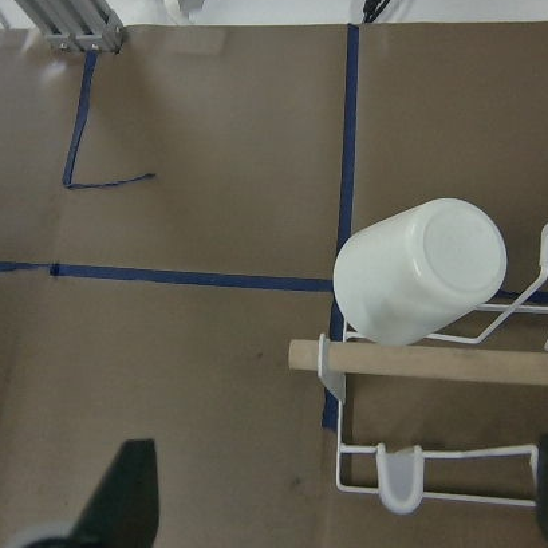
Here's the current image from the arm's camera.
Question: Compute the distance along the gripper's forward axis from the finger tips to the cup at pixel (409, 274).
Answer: 0.148m

